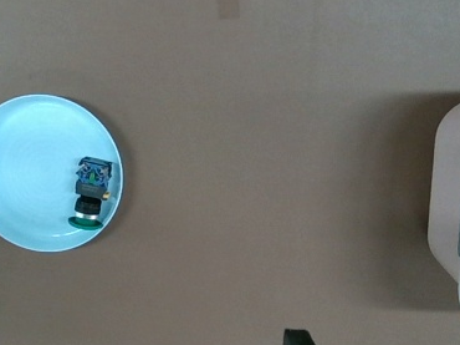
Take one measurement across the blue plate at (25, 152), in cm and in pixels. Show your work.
Real span ≈ 18.2 cm
Edges: (44, 95), (44, 250)
Span in pixels = 250 − 95 = 155 px
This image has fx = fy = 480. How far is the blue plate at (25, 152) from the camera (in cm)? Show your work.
Distance from the camera = focal length × real span / span in pixels = 480 × 18.2 / 155 = 56.4 cm
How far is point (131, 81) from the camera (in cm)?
54.1
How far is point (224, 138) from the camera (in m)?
0.545
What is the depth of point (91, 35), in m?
0.535
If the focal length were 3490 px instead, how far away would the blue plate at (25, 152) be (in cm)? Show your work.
Distance from the camera = focal length × real span / span in pixels = 3490 × 18.2 / 155 = 409.8 cm
